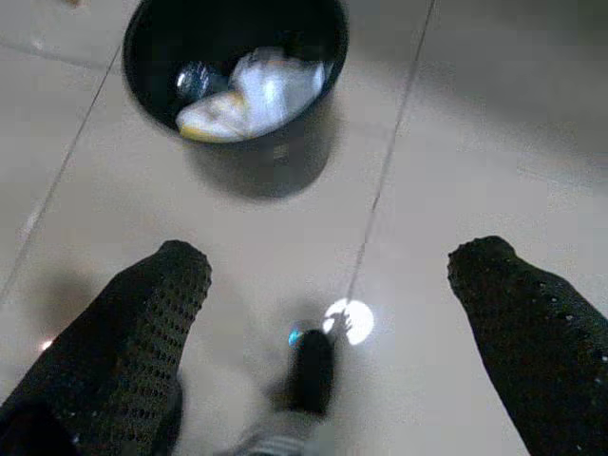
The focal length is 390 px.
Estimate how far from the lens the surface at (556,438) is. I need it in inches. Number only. 2.6
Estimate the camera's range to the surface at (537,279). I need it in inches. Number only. 2.9
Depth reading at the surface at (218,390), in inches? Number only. 22.9
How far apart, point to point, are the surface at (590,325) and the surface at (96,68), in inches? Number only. 34.5
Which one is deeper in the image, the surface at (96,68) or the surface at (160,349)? surface at (96,68)
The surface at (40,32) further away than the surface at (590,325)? yes
